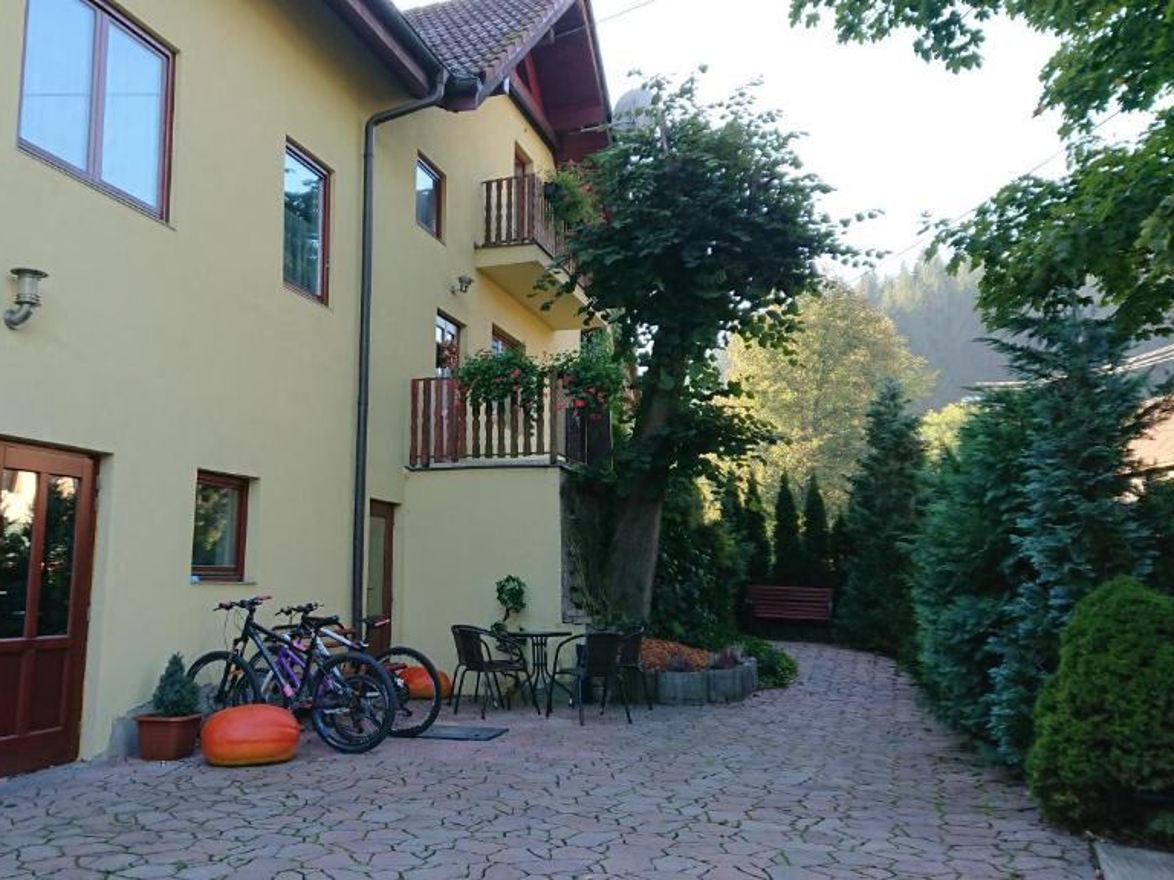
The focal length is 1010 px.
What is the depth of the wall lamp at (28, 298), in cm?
601.2
